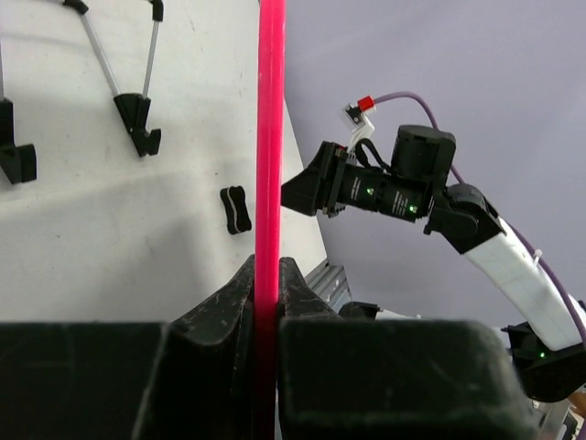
Between the spot at [398, 302] and the spot at [149, 269], the more distant from the lens is the spot at [398, 302].
The range from the camera to the spot at [554, 151] is 66.6 centimetres.
The spot at [159, 25] lies at roughly 49.6 centimetres from the camera.
